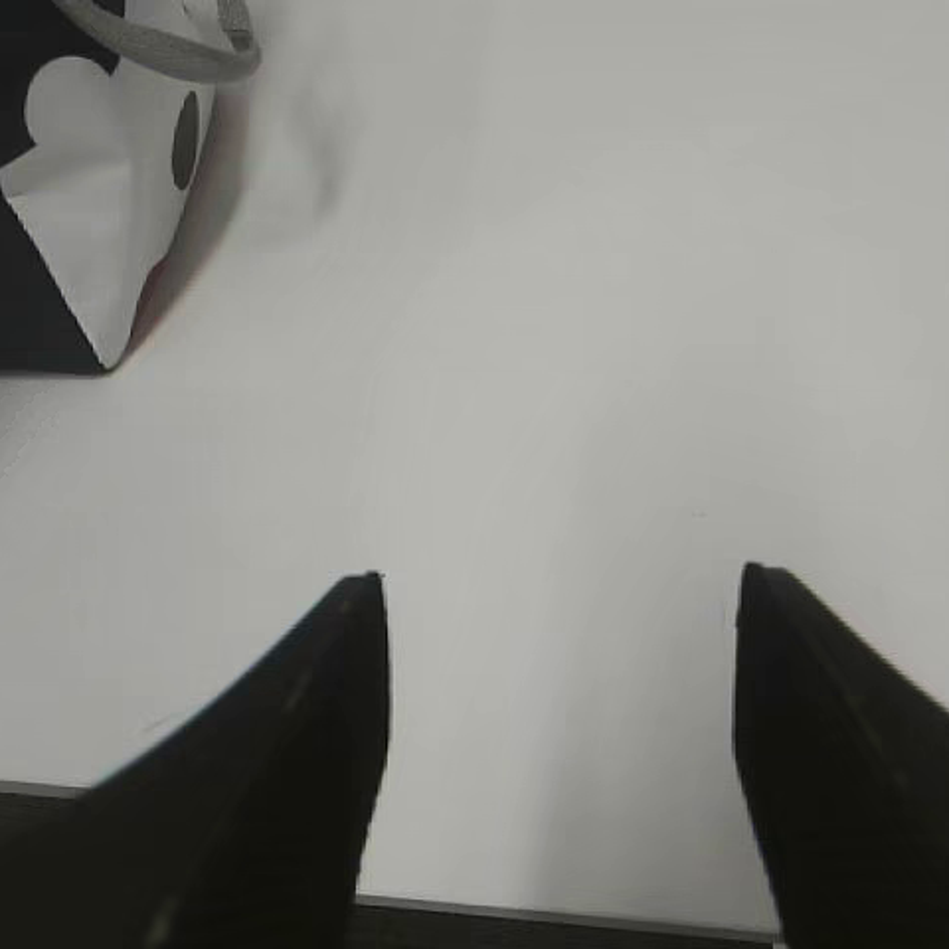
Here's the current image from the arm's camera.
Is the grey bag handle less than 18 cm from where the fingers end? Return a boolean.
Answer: False
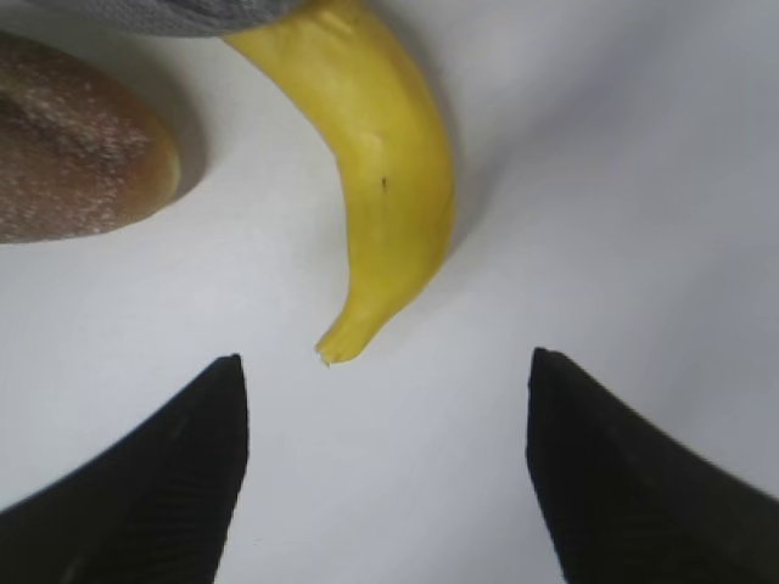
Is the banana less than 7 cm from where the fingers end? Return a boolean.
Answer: False
